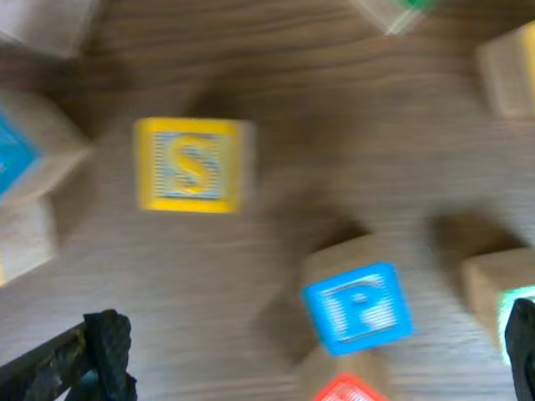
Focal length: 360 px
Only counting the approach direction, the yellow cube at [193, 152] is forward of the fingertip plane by 1.8 inches.
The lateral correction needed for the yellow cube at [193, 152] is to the left.
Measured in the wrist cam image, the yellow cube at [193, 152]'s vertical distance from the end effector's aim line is 1.3 inches up.
